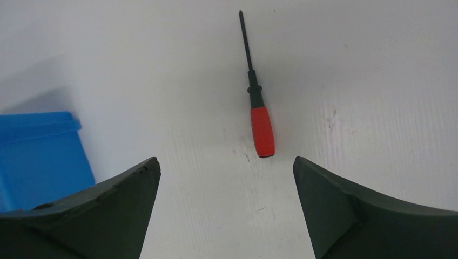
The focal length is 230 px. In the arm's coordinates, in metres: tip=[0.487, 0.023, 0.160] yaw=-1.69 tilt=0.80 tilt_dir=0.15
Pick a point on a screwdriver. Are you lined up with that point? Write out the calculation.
Screwdriver: at (261, 126)
Spot straight below the gripper: (255, 136)
Gap right in the picture ≈ 0.007 m
Gap up in the picture ≈ 0.011 m
Picture right, in the arm's axes = (cos(yaw), sin(yaw)) = (cos(-1.69), sin(-1.69)) = (-0.119, -0.993)
Picture up, in the arm's axes = (-sin(yaw), cos(yaw)) = (0.993, -0.119)
Move = gap right * picture right + gap up * picture up = 0.007 * (-0.119, -0.993) + 0.011 * (0.993, -0.119) = (0.010, -0.008) m
Target = tip + move = (0.487, 0.023) + (0.010, -0.008) = (0.497, 0.015) m
Distance to move = sqrt(0.010^2 + (-0.008)^2) = 0.013 m
Lined up (within 0.02 m)? 0.013 < 0.02, so yes
